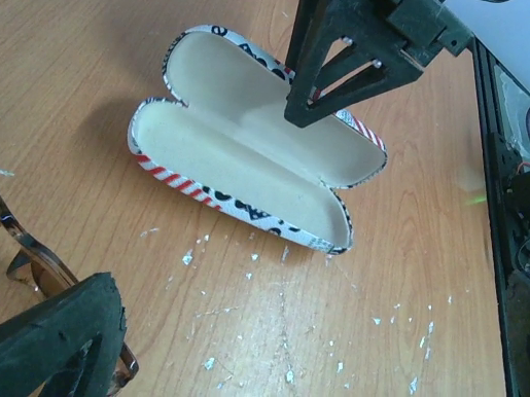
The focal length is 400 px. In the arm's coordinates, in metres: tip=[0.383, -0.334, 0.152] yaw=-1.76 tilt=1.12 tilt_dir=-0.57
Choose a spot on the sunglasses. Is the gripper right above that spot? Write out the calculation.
Sunglasses: pixel (27, 263)
Going straight down, the gripper lands at: (132, 349)
Offset right in the image ≈ -0.055 m
Offset up in the image ≈ 0.024 m
Image right, in the arm's axes = (cos(yaw), sin(yaw)) = (cos(-1.76), sin(-1.76)) = (-0.188, -0.982)
Image up, in the arm's axes = (-sin(yaw), cos(yaw)) = (0.982, -0.188)
Move = offset right * image right + offset up * image up = -0.055 * (-0.188, -0.982) + 0.024 * (0.982, -0.188) = (0.034, 0.049) m
Target = tip + move = (0.383, -0.334) + (0.034, 0.049) = (0.417, -0.285) m
Length of the move = sqrt(0.034^2 + 0.049^2) = 0.060 m
Lined up (within 0.02 m)? 0.060 >= 0.02, so no
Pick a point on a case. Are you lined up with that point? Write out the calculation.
Case: pixel (238, 160)
Going straight down, the gripper lands at: (132, 349)
Offset right in the image ≈ 0.039 m
Offset up in the image ≈ 0.113 m
Image right, in the arm's axes = (cos(yaw), sin(yaw)) = (cos(-1.76), sin(-1.76)) = (-0.188, -0.982)
Image up, in the arm's axes = (-sin(yaw), cos(yaw)) = (0.982, -0.188)
Move = offset right * image right + offset up * image up = 0.039 * (-0.188, -0.982) + 0.113 * (0.982, -0.188) = (0.104, -0.060) m
Target = tip + move = (0.383, -0.334) + (0.104, -0.060) = (0.487, -0.394) m
Length of the move = sqrt(0.104^2 + (-0.060)^2) = 0.120 m
Lined up (within 0.02 m)? 0.120 >= 0.02, so no
